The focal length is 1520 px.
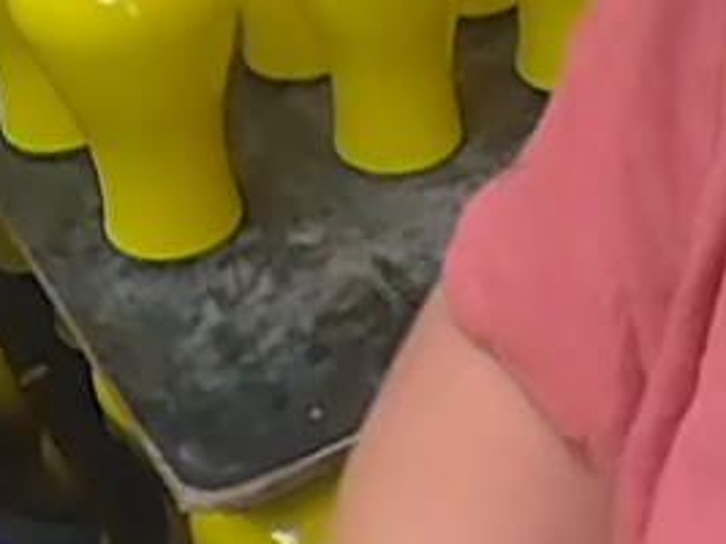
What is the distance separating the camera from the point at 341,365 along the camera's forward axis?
2.197 ft

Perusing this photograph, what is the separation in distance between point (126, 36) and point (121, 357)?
0.482 feet

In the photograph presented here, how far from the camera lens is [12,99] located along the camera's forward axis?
844 millimetres

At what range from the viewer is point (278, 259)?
0.761m

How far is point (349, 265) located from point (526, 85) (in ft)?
0.578

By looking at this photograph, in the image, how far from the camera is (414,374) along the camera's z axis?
0.395 m

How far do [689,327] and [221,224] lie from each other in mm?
554

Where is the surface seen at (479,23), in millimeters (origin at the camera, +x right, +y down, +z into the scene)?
(67, -143, 864)

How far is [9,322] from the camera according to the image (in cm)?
120.2

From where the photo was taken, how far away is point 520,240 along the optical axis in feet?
1.166

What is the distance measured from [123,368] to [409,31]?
0.213 metres

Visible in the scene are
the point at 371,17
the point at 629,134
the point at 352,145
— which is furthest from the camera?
the point at 352,145

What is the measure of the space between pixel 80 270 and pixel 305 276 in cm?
11.6

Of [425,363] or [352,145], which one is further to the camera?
[352,145]

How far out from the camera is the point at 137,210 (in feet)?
2.535

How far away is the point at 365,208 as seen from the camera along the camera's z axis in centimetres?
78.1

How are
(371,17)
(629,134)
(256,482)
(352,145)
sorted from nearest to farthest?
(629,134) → (256,482) → (371,17) → (352,145)

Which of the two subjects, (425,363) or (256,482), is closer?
(425,363)

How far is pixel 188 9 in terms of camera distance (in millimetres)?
703

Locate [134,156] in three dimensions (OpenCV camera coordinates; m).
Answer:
(-0.112, -0.057, 0.747)

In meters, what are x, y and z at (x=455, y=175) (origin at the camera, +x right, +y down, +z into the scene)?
(0.048, -0.051, 0.792)

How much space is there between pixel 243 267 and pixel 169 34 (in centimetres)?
12.5
